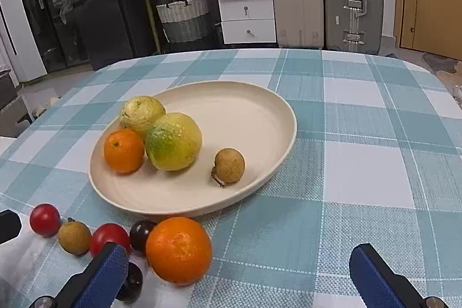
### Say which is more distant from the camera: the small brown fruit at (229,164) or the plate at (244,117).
plate

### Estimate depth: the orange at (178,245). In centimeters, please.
15.1

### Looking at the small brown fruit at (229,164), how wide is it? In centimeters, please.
2.4

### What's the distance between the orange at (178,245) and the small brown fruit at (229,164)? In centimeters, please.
8.7

